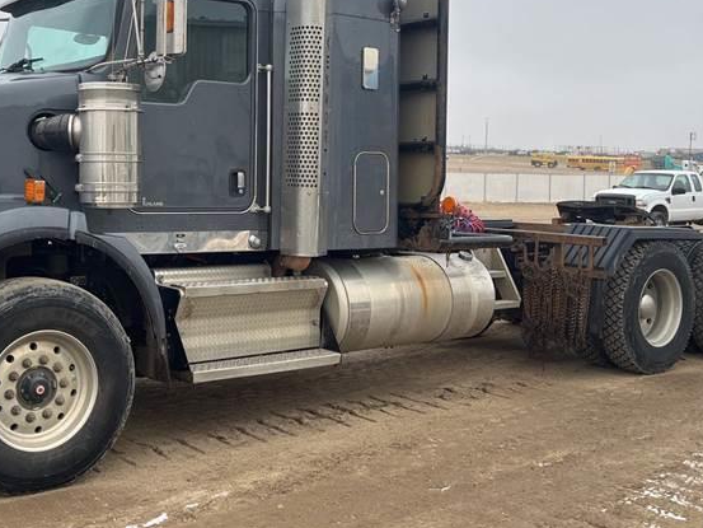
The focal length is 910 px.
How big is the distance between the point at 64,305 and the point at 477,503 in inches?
95.8

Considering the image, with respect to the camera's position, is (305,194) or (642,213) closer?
(305,194)

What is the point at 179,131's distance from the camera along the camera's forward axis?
577cm

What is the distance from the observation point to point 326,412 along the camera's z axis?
22.1ft

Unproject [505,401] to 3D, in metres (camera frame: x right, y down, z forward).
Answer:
(1.18, 1.05, 7.33)

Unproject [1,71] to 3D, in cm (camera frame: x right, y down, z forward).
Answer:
(-237, -130, 592)

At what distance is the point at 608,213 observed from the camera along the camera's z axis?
37.0ft

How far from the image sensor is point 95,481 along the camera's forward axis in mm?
5088

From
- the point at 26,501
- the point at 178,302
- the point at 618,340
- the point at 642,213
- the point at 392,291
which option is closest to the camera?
the point at 26,501

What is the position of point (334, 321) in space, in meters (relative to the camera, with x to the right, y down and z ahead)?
(-0.12, 0.40, 6.54)

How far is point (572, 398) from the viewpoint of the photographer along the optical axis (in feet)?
24.7

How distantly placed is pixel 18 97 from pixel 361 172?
259 centimetres

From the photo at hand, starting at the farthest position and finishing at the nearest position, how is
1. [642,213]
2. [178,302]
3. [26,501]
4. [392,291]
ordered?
[642,213] > [392,291] > [178,302] > [26,501]

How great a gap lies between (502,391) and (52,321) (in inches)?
161

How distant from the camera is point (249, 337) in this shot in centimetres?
601

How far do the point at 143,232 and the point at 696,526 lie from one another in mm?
3459

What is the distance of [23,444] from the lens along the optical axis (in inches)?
189

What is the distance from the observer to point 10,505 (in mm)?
4655

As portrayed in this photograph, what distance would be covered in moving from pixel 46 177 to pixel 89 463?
166 cm

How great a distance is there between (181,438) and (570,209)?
745cm

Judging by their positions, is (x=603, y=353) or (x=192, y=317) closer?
(x=192, y=317)

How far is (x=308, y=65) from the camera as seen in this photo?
6128 millimetres
